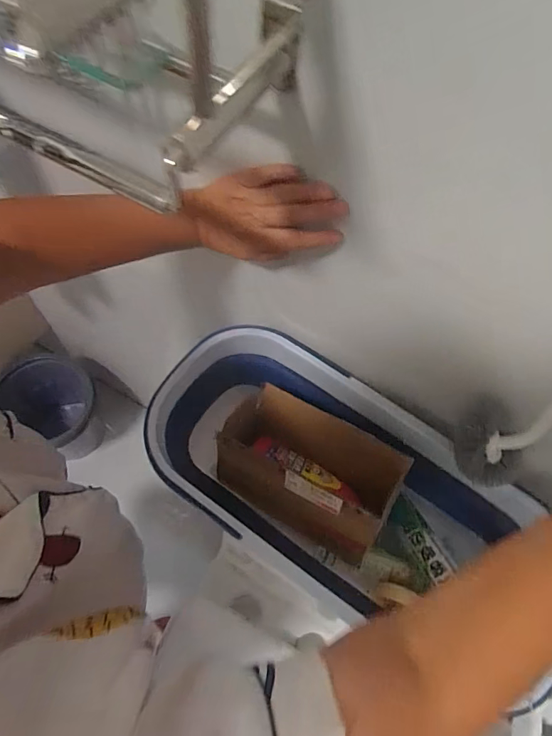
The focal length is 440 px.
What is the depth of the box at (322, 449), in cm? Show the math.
Edge pixels: (225, 421), (384, 514)
True span ≈ 25.2 cm
Span in pixels = √((384 - 225)² + (514 - 421)²) = 184 px
Depth = focal length · true span / span in pixels = 440 · 25.2 / 184 = 60.3 cm
